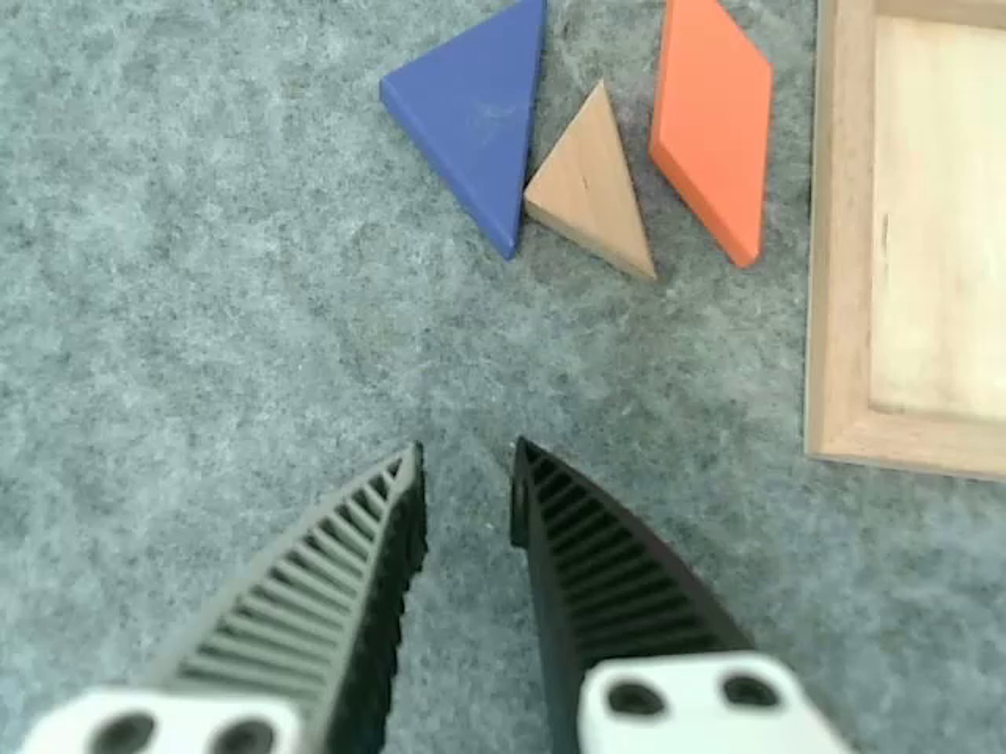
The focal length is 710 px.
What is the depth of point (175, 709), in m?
0.069
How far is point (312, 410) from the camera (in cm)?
15.2
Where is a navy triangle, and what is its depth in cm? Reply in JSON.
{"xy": [473, 109], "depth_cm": 15.8}
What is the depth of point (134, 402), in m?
0.151
